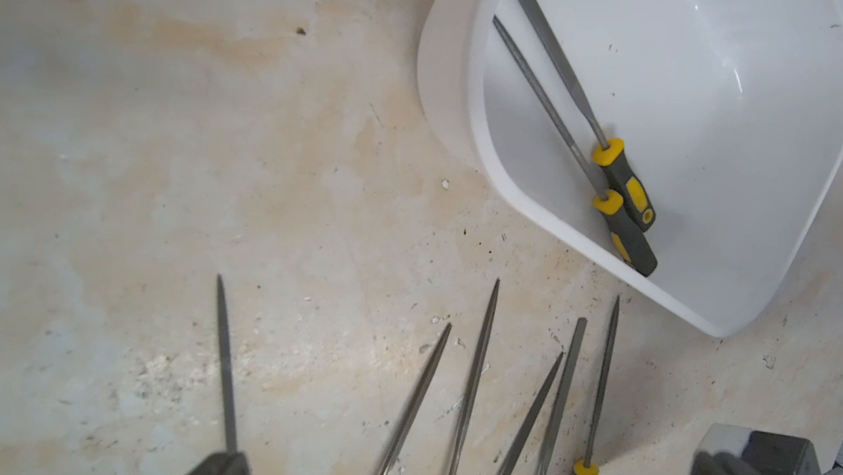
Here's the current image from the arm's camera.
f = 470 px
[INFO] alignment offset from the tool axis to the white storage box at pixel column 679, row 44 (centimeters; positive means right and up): [12.6, 3.8]
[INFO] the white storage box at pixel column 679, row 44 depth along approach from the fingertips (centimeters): 20.4
